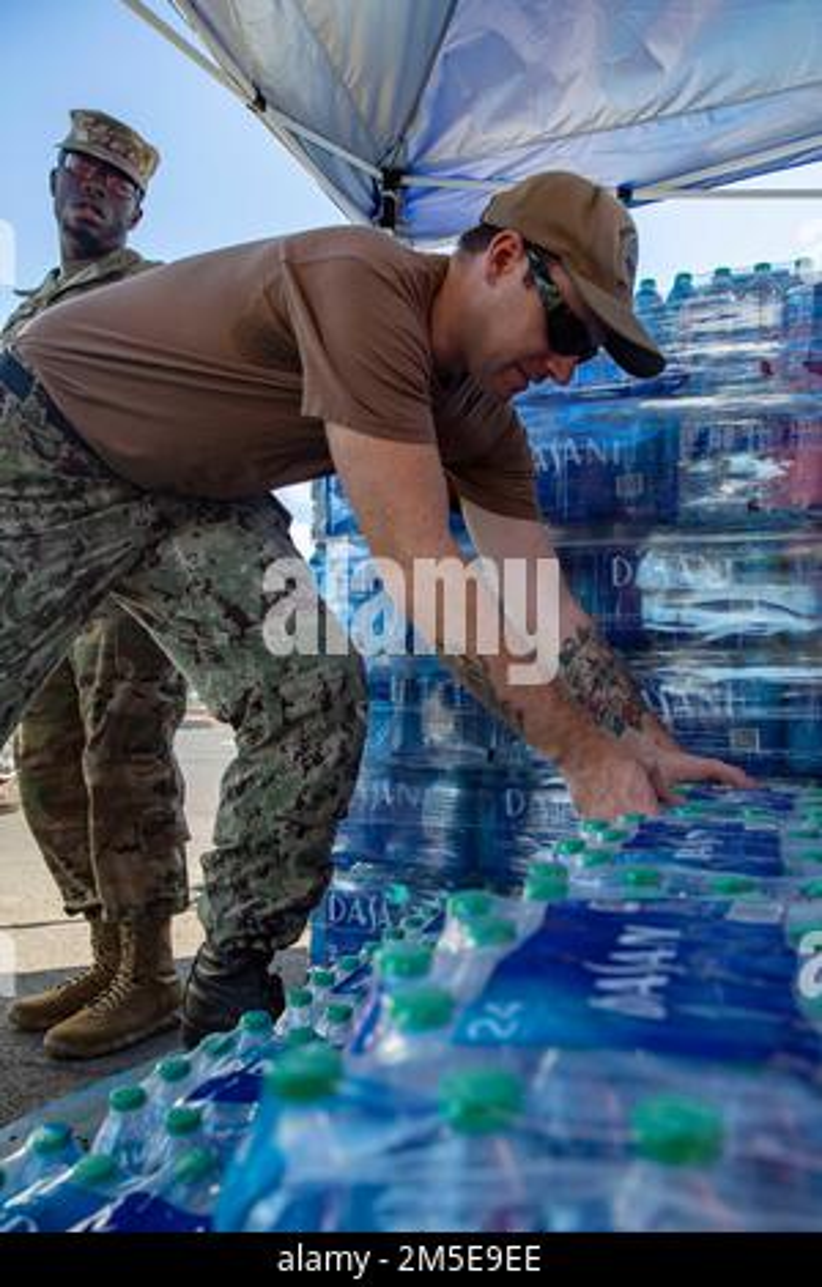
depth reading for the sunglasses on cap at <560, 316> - 7.1 feet.
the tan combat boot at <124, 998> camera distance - 9.4 feet.
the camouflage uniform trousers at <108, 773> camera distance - 9.5 feet.
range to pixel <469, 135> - 11.6 feet.
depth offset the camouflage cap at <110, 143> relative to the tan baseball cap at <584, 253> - 3.3 feet.
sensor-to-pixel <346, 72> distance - 10.9 feet.
